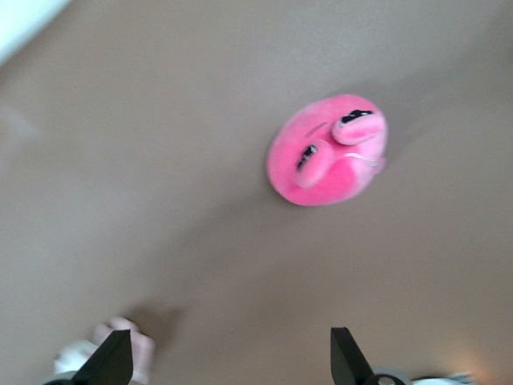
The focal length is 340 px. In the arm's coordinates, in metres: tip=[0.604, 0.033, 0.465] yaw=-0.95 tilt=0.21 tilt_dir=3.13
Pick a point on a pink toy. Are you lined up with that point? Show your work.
Pink toy: pixel (326, 154)
Where the gripper would land: (275, 176)
Error right in the picture ≈ 0.072 m
Error up in the picture ≈ 0.048 m
Picture right, in the arm's axes = (cos(yaw), sin(yaw)) = (cos(-0.95), sin(-0.95)) = (0.582, -0.813)
Picture up, in the arm's axes = (-sin(yaw), cos(yaw)) = (0.813, 0.582)
Move = error right × picture right + error up × picture up = 0.072 × (0.582, -0.813) + 0.048 × (0.813, 0.582) = (0.081, -0.031) m
New position = tip + move = (0.604, 0.033) + (0.081, -0.031) = (0.685, 0.002) m
Length of the move = √(0.081² + (-0.031)²) = 0.087 m
Lined up (within 0.02 m)? 0.087 ≥ 0.02, so no
